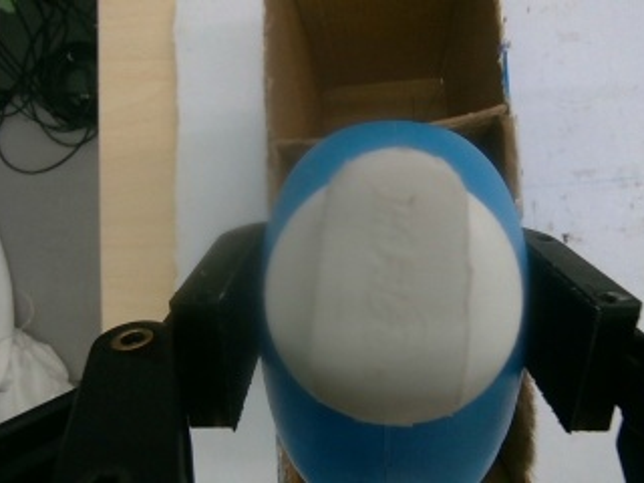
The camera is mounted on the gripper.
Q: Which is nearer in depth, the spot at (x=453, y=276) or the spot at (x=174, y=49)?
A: The spot at (x=453, y=276)
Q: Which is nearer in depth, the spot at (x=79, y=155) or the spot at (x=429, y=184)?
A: The spot at (x=429, y=184)
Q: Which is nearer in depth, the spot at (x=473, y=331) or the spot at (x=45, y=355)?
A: The spot at (x=473, y=331)
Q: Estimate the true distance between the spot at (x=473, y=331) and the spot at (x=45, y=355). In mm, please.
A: About 1267 mm
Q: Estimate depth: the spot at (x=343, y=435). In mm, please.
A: About 76 mm
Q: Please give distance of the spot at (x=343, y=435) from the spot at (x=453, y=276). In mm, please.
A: About 34 mm
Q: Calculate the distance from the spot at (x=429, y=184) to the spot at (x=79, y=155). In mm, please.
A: About 1254 mm
